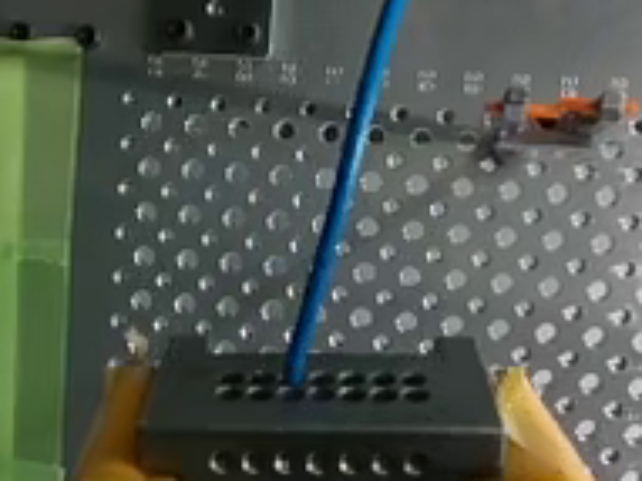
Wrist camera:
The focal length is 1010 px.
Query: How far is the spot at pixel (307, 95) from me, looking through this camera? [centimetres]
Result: 44.3 centimetres
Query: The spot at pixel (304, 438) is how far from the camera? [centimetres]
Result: 11.3 centimetres
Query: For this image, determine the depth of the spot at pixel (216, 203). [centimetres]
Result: 44.9 centimetres
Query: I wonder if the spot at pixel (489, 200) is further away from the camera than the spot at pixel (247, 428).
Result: yes
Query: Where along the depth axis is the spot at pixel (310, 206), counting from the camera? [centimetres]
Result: 44.5 centimetres
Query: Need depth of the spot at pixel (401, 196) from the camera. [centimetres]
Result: 44.0 centimetres
